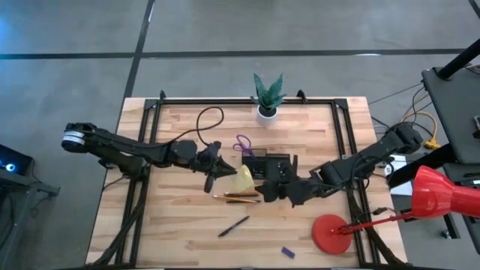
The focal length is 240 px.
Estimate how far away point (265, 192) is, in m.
0.675
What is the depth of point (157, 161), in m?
0.744
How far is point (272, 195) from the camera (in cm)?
67.0
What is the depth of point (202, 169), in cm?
78.2
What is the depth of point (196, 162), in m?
0.766
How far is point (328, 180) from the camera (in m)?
0.641
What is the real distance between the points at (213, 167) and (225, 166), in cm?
5.1
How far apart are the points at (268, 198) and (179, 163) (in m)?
0.304
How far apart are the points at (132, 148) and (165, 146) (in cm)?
9.8
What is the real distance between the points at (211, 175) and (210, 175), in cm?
0.2
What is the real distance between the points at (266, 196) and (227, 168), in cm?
19.4
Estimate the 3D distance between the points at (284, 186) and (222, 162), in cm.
22.2
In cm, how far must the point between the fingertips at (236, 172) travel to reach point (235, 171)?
1.0
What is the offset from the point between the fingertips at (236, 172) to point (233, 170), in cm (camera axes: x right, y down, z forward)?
-1.0, -0.6, -0.9
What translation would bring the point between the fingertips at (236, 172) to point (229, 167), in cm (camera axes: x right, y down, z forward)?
-2.5, -1.7, -1.0
